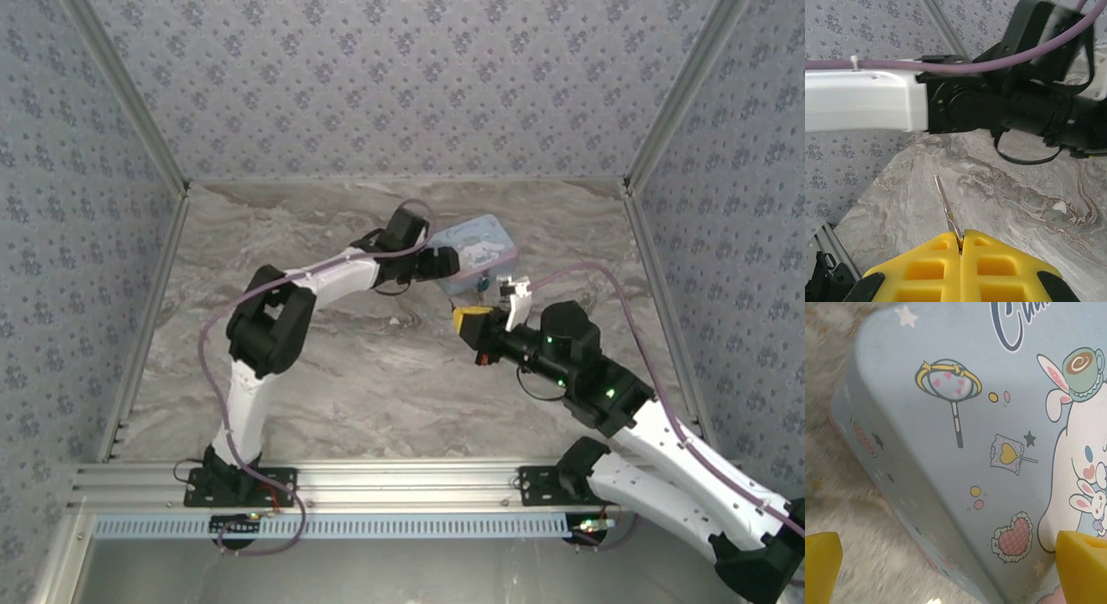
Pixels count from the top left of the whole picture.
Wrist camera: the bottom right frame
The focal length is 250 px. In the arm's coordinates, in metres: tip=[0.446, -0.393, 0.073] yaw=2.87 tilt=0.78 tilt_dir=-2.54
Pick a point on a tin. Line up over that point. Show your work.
Tin: at (990, 427)
Going straight down, the gripper lands at: (946, 546)
Error right in the image ≈ 0.003 m
Error up in the image ≈ 0.041 m
Image right, in the arm's axes = (cos(yaw), sin(yaw)) = (cos(2.87), sin(2.87)) = (-0.963, 0.268)
Image up, in the arm's axes = (-sin(yaw), cos(yaw)) = (-0.268, -0.963)
Move = error right × image right + error up × image up = 0.003 × (-0.963, 0.268) + 0.041 × (-0.268, -0.963) = (-0.014, -0.039) m
Target = tip + move = (0.446, -0.393) + (-0.014, -0.039) = (0.432, -0.432) m
Distance to move = √((-0.014)² + (-0.039)²) = 0.041 m
Lined up to begin with (within 0.02 m)? 0.041 ≥ 0.02, so no
